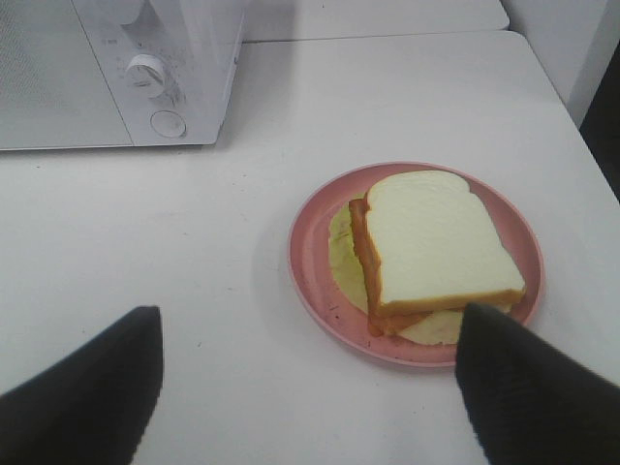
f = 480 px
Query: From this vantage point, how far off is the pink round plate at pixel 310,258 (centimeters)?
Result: 43.0cm
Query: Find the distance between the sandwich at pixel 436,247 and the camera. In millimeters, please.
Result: 380mm
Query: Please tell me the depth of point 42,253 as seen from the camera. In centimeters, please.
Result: 46.8cm
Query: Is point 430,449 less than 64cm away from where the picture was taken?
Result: Yes
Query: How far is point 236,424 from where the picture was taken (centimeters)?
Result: 35.0cm
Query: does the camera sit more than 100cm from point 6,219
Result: No
